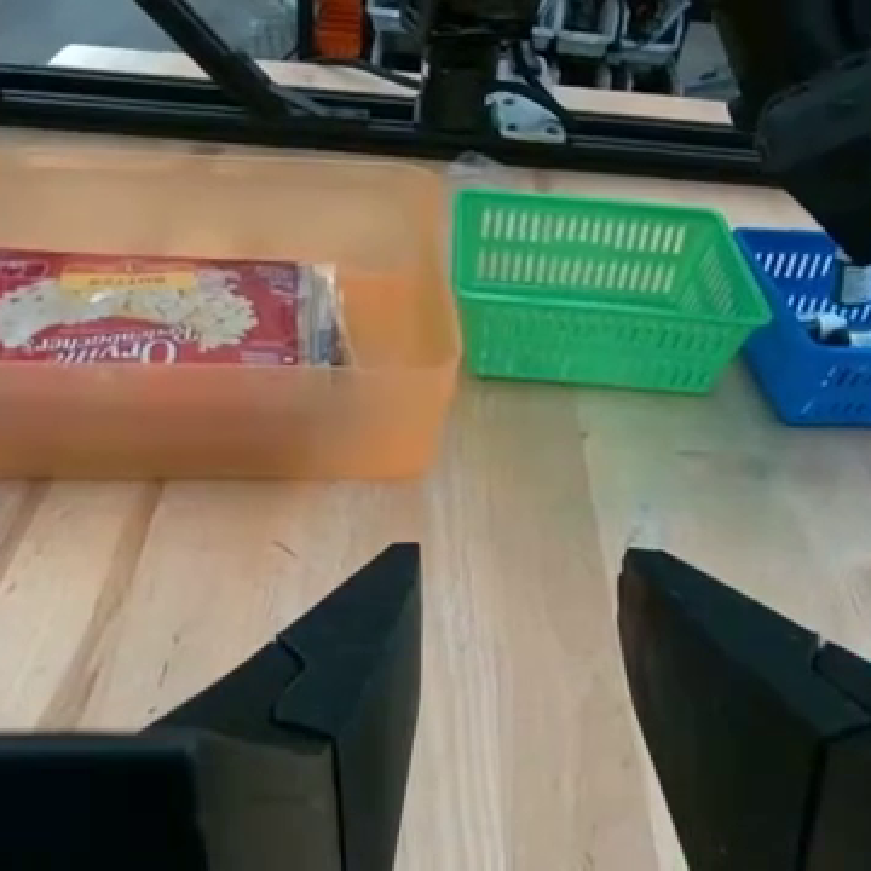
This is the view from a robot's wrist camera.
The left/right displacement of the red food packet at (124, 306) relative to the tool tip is 0.156 m left.
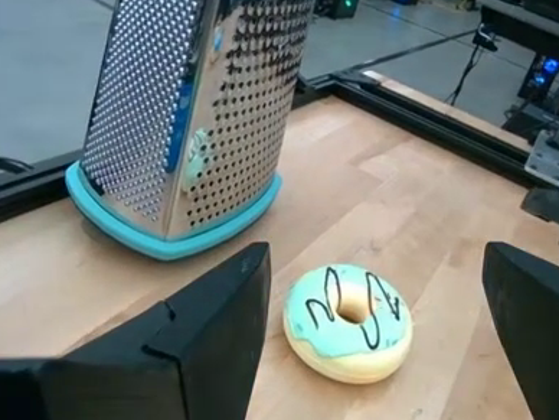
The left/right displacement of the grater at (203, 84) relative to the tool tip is 0.082 m left.
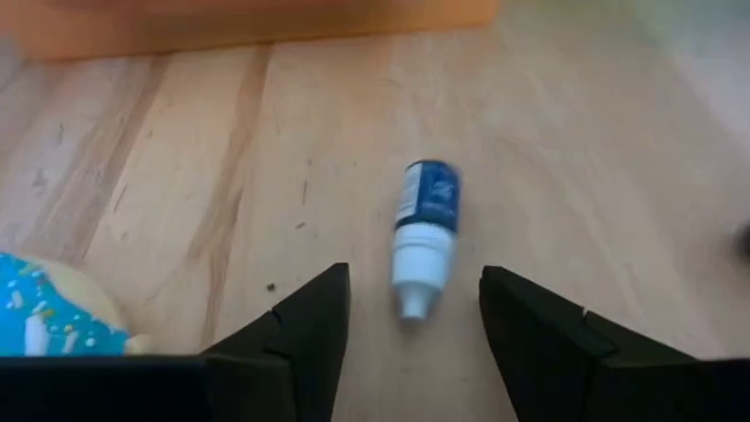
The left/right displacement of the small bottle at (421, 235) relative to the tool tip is 0.002 m right.
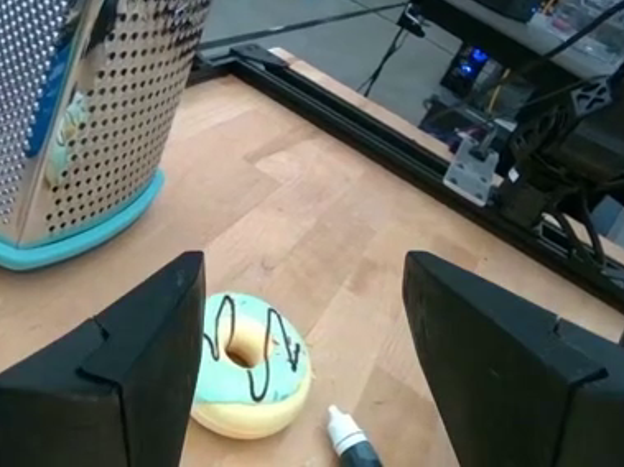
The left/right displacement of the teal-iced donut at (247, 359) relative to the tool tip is 0.014 m left.
